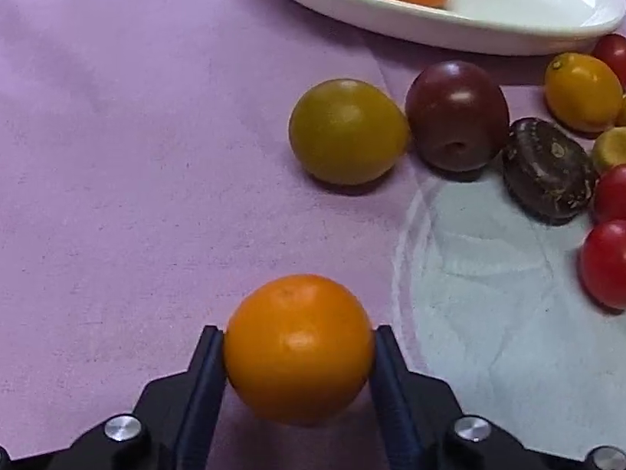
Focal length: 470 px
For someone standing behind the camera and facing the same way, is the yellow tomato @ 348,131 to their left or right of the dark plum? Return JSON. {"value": "left"}
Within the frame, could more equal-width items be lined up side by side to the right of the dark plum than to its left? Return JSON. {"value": "no"}
